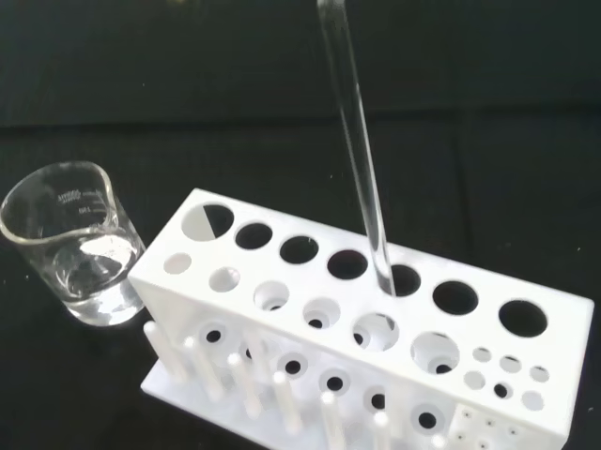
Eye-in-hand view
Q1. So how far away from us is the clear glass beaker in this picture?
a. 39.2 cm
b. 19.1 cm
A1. a

